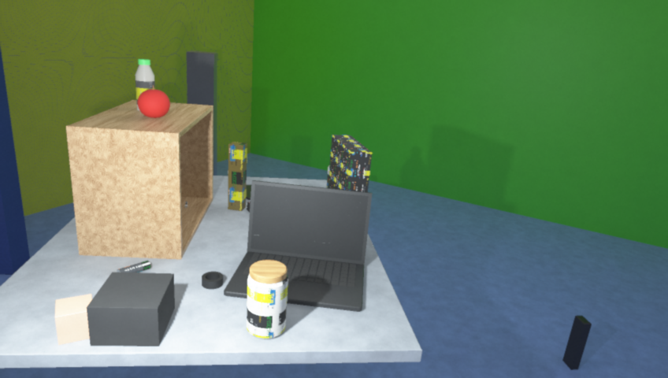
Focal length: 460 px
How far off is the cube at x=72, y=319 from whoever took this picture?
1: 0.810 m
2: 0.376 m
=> 1: 0.810 m
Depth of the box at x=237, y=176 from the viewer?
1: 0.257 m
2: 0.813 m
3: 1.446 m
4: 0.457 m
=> 3: 1.446 m
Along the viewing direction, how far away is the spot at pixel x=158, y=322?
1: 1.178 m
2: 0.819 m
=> 2: 0.819 m
